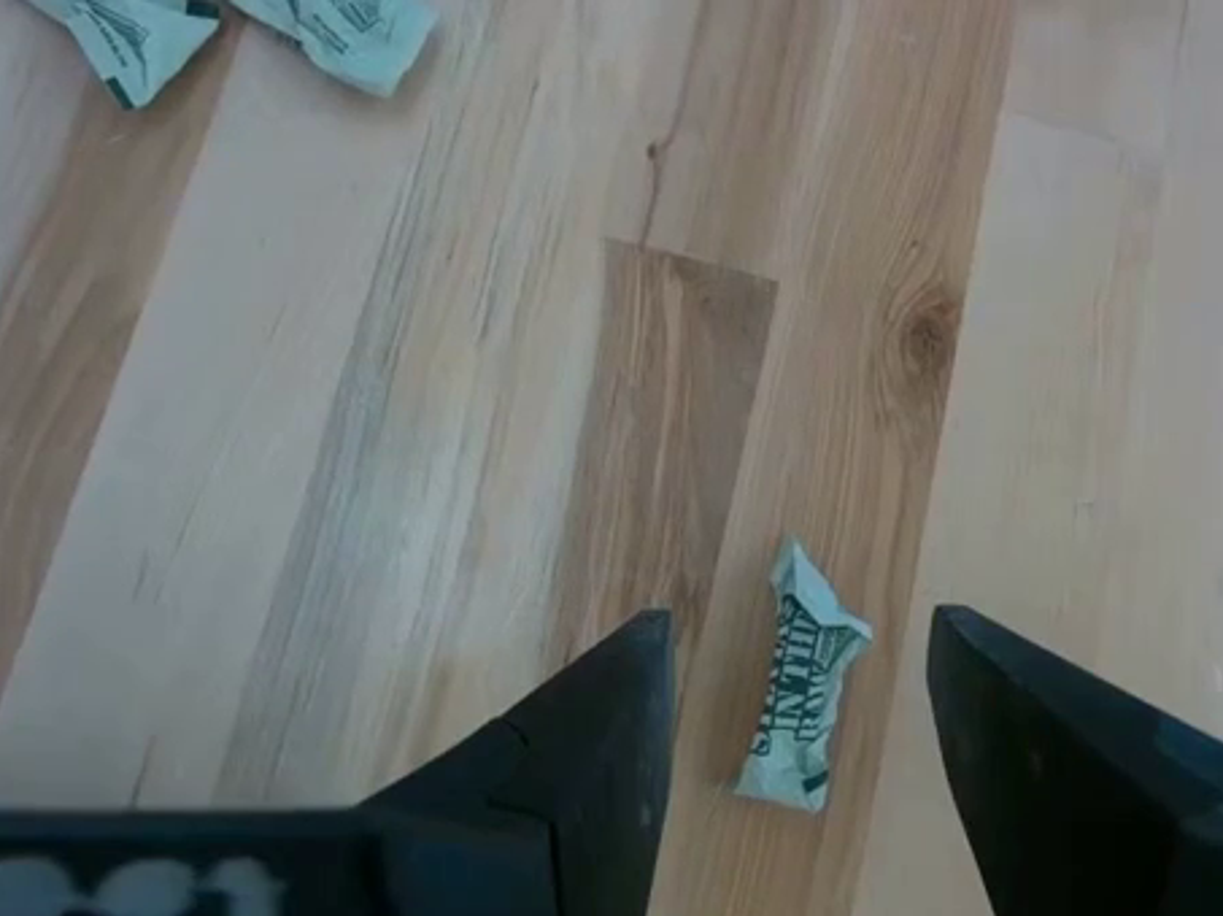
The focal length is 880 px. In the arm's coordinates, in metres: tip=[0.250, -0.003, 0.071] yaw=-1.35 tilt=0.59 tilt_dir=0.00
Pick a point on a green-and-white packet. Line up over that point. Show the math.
Green-and-white packet: at (363, 63)
Where the gripper would land: (731, 668)
Gap right in the image: about -0.082 m
Gap up in the image: about 0.130 m
Image right, in the arm's axes = (cos(yaw), sin(yaw)) = (cos(-1.35), sin(-1.35)) = (0.219, -0.976)
Image up, in the arm's axes = (-sin(yaw), cos(yaw)) = (0.976, 0.219)
Move = gap right * image right + gap up * image up = -0.082 * (0.219, -0.976) + 0.130 * (0.976, 0.219) = (0.109, 0.109) m
New position = tip + move = (0.250, -0.003) + (0.109, 0.109) = (0.359, 0.106) m
Distance to move = sqrt(0.109^2 + 0.109^2) = 0.154 m
Lined up already (within 0.02 m)? 0.154 >= 0.02, so no
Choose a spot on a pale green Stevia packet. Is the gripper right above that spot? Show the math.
Pale green Stevia packet: at (824, 636)
Where the gripper would land: (731, 668)
Gap right in the image: about 0.016 m
Gap up in the image: about 0.006 m
Image right, in the arm's axes = (cos(yaw), sin(yaw)) = (cos(-1.35), sin(-1.35)) = (0.219, -0.976)
Image up, in the arm's axes = (-sin(yaw), cos(yaw)) = (0.976, 0.219)
Move = gap right * image right + gap up * image up = 0.016 * (0.219, -0.976) + 0.006 * (0.976, 0.219) = (0.009, -0.014) m
New position = tip + move = (0.250, -0.003) + (0.009, -0.014) = (0.259, -0.017) m
Distance to move = sqrt(0.009^2 + (-0.014)^2) = 0.017 m
Lined up (within 0.02 m)? 0.017 < 0.02, so yes
